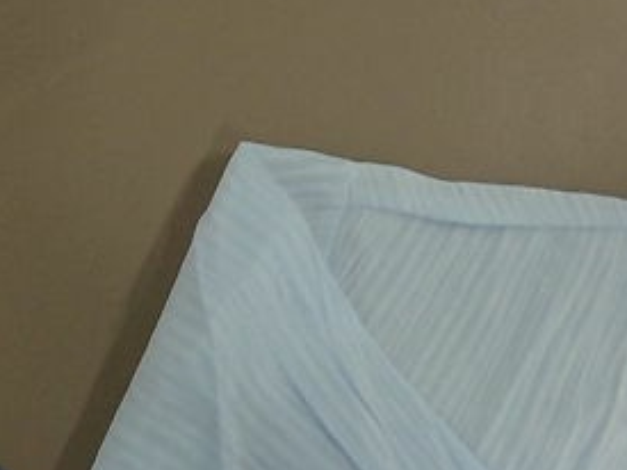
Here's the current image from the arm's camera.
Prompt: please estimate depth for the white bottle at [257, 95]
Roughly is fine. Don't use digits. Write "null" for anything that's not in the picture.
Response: null

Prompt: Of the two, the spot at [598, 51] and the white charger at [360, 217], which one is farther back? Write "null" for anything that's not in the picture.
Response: null

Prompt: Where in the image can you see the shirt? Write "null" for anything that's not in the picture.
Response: [479, 446]

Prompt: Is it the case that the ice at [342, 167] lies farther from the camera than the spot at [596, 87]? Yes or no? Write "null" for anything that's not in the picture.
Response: null

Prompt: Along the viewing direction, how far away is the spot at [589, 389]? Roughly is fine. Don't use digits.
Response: three hundred eighty-seven millimetres

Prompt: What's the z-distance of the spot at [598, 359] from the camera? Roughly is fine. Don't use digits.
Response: three hundred ninety-two millimetres

